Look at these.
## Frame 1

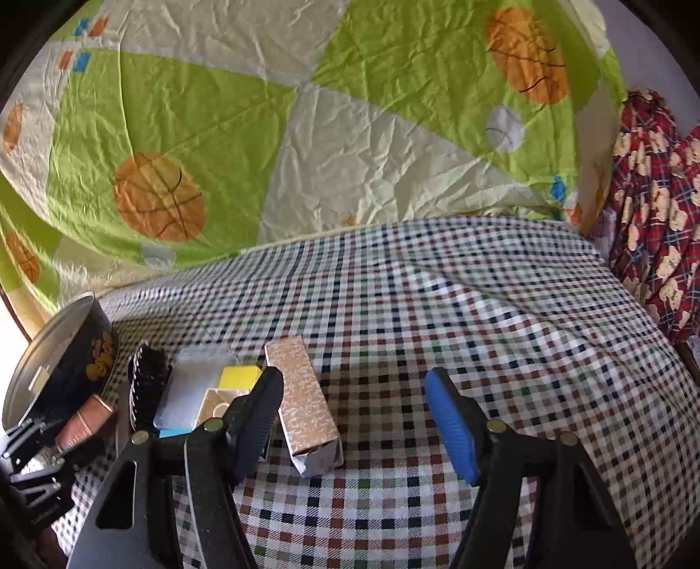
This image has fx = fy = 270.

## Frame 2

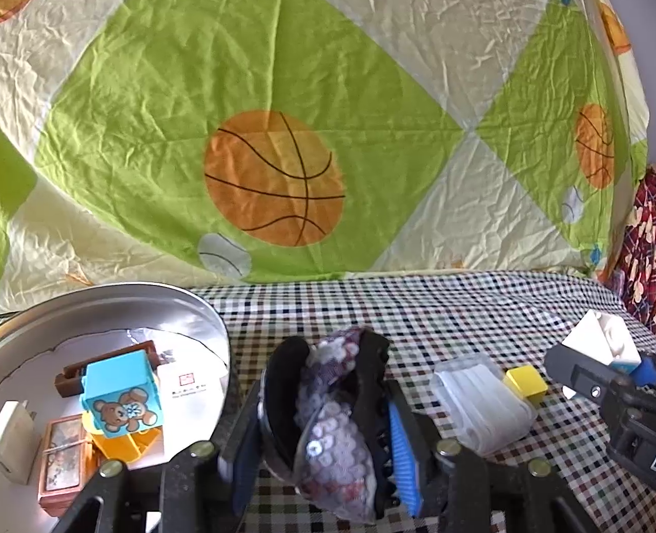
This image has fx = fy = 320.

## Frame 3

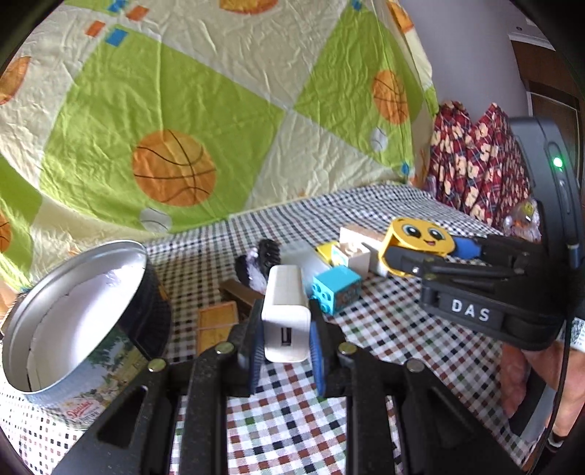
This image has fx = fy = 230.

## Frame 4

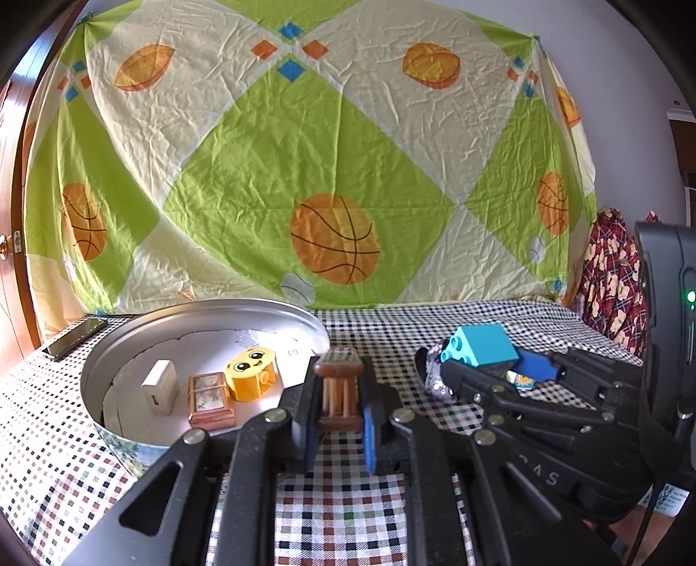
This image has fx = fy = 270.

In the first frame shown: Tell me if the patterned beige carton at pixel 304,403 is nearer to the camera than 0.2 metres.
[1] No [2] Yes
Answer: 2
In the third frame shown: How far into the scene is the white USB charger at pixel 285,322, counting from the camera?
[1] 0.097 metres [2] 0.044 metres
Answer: 1
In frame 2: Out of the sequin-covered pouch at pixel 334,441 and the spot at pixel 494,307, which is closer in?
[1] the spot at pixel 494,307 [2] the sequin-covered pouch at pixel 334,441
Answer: 2
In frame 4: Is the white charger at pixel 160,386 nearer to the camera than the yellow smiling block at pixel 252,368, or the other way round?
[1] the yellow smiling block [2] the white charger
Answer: 2
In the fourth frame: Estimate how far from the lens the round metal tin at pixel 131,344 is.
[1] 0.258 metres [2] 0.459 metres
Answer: 1
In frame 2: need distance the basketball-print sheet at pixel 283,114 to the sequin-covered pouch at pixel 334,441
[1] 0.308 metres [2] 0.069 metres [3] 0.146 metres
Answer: 1
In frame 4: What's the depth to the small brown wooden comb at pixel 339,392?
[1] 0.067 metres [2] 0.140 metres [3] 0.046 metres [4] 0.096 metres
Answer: 4
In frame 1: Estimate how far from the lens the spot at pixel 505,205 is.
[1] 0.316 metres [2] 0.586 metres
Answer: 1
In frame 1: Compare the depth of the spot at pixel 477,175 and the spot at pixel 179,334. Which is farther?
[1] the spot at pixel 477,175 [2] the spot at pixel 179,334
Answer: 1
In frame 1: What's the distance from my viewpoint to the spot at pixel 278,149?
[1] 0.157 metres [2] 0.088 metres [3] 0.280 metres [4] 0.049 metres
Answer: 3
